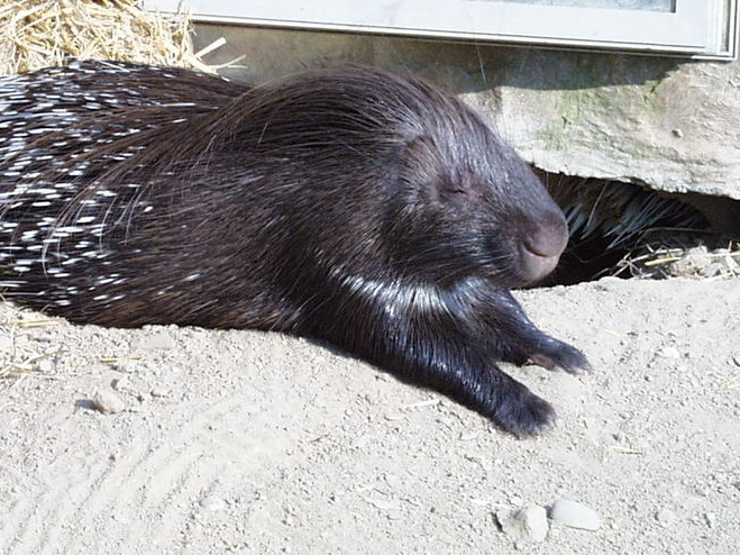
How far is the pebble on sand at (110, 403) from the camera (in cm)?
278.1
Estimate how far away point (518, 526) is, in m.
2.443
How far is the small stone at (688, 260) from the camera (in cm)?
427.3
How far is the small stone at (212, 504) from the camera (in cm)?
247.9
